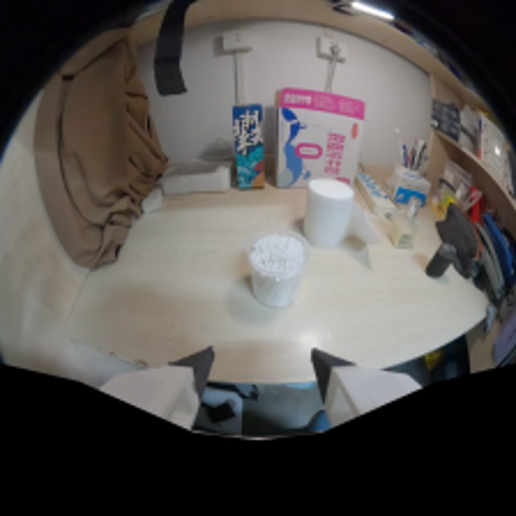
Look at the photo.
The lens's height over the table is 25.2 cm.
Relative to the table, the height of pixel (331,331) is 0.0 cm.
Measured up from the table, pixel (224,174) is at 5.1 cm.
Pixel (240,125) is 18.2 cm above the table.
